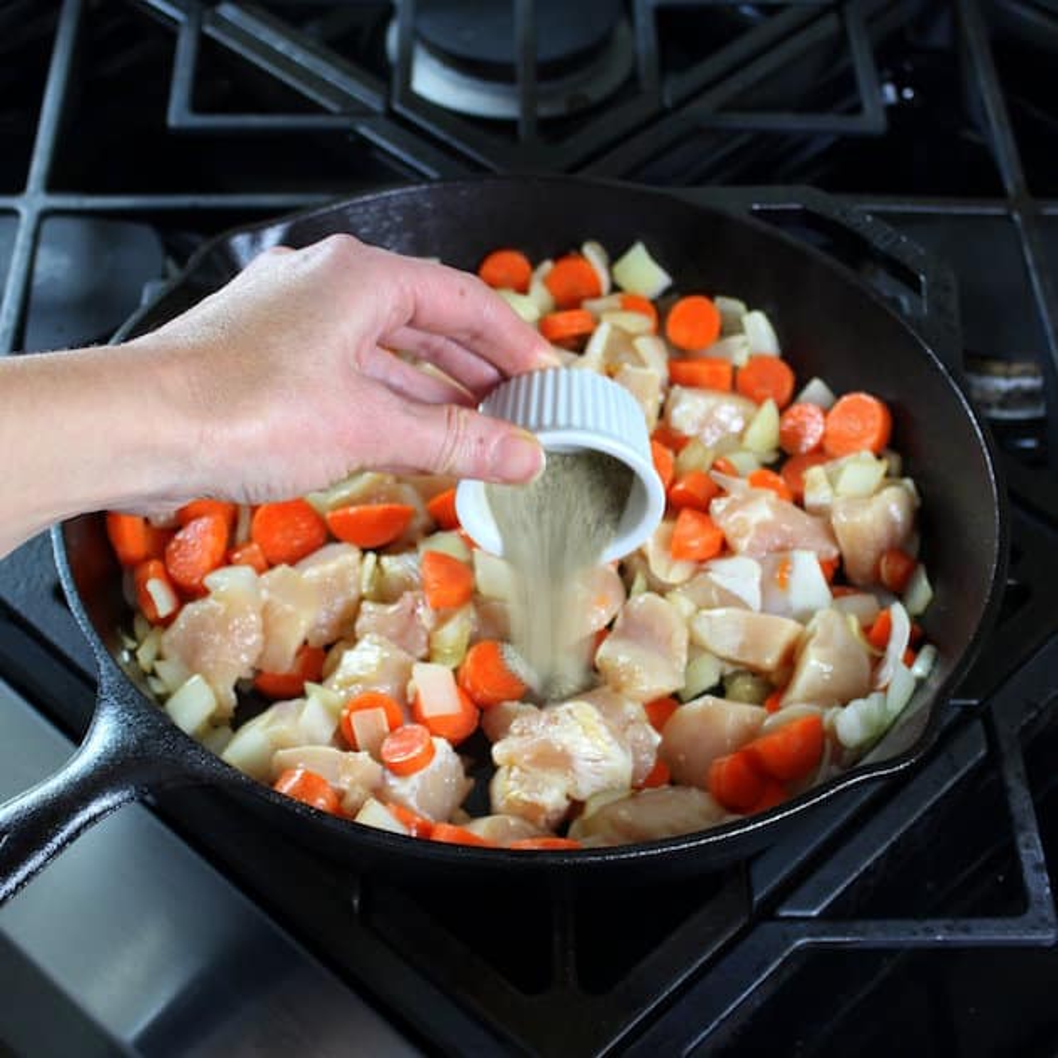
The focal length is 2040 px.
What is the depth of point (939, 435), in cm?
63.6
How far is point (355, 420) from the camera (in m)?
0.536
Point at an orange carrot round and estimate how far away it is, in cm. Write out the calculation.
Pixel: (370, 523)
Opposite edges: (328, 526), (410, 519)
Span in pixels = sqrt((410 - 328)^2 + (526 - 519)^2) = 82 px
Actual span: about 2.6 cm
Distance = focal length * actual span / span in pixels = 2040 * 2.6 / 82 = 64.7 cm
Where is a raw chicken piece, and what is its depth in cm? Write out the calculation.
Pixel: (650, 817)
Opposite edges: (570, 830), (719, 805)
Span in pixels = sqrt((719 - 570)^2 + (830 - 805)^2) = 151 px
Actual span: about 4.2 cm
Distance = focal length * actual span / span in pixels = 2040 * 4.2 / 151 = 56.7 cm
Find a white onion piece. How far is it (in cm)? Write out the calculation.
Pixel: (894, 647)
Opposite edges: (882, 689), (904, 608)
Span in pixels = sqrt((904 - 882)^2 + (689 - 608)^2) = 84 px
Actual span: about 2.5 cm
Distance = focal length * actual span / span in pixels = 2040 * 2.5 / 84 = 60.7 cm
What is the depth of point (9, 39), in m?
0.786
